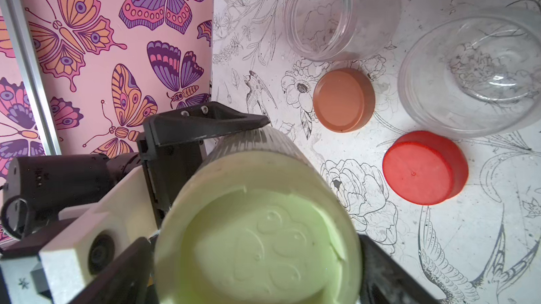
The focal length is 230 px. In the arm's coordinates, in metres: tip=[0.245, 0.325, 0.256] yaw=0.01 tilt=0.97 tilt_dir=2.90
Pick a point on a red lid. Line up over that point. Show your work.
Red lid: pixel (424, 161)
Going straight down, the gripper lands at: (251, 251)
Offset right in the picture ≈ -0.008 m (as if seen from straight overhead; perspective puts the point's pixel right of the landing spot)
Offset up in the picture ≈ -0.020 m (as if seen from straight overhead; perspective puts the point's pixel above the landing spot)
Picture right, in the arm's axes = (cos(yaw), sin(yaw)) = (cos(0.01), sin(0.01)) = (1.000, 0.010)
Picture up, in the arm's axes = (-sin(yaw), cos(yaw)) = (-0.010, 1.000)
Move = offset right × picture right + offset up × picture up = -0.008 × (1.000, 0.010) + (-0.020) × (-0.010, 1.000) = (-0.008, -0.020) m
Target = tip + move = (0.245, 0.325) + (-0.008, -0.020) = (0.237, 0.305) m
Length of the move = √((-0.008)² + (-0.020)²) = 0.022 m
Lined up before moving (within 0.02 m)? 0.022 ≥ 0.02, so no
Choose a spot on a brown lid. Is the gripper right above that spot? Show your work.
Brown lid: pixel (343, 93)
Going straight down, the gripper lands at: (251, 251)
Offset right in the picture ≈ -0.110 m (as if seen from straight overhead; perspective puts the point's pixel right of the landing spot)
Offset up in the picture ≈ 0.033 m
Picture right, in the arm's axes = (cos(yaw), sin(yaw)) = (cos(0.01), sin(0.01)) = (1.000, 0.010)
Picture up, in the arm's axes = (-sin(yaw), cos(yaw)) = (-0.010, 1.000)
Move = offset right × picture right + offset up × picture up = -0.110 × (1.000, 0.010) + 0.033 × (-0.010, 1.000) = (-0.110, 0.032) m
Target = tip + move = (0.245, 0.325) + (-0.110, 0.032) = (0.135, 0.357) m
Length of the move = √((-0.110)² + 0.032²) = 0.115 m
Lined up (within 0.02 m)? 0.115 ≥ 0.02, so no
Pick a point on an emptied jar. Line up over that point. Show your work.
Emptied jar: pixel (341, 12)
Going straight down, the gripper lands at: (251, 251)
Offset right in the picture ≈ -0.066 m (as if seen from straight overhead; perspective puts the point's pixel right of the landing spot)
Offset up in the picture ≈ 0.111 m
Picture right, in the arm's axes = (cos(yaw), sin(yaw)) = (cos(0.01), sin(0.01)) = (1.000, 0.010)
Picture up, in the arm's axes = (-sin(yaw), cos(yaw)) = (-0.010, 1.000)
Move = offset right × picture right + offset up × picture up = -0.066 × (1.000, 0.010) + 0.111 × (-0.010, 1.000) = (-0.067, 0.110) m
Target = tip + move = (0.245, 0.325) + (-0.067, 0.110) = (0.178, 0.435) m
Length of the move = √((-0.067)² + 0.110²) = 0.129 m
Lined up before moving (within 0.02 m)? 0.129 ≥ 0.02, so no
